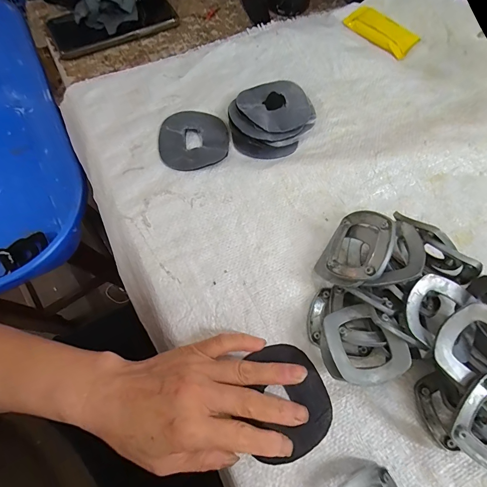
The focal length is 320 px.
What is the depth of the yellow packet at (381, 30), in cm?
44.0
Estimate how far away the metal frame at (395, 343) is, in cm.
25.0
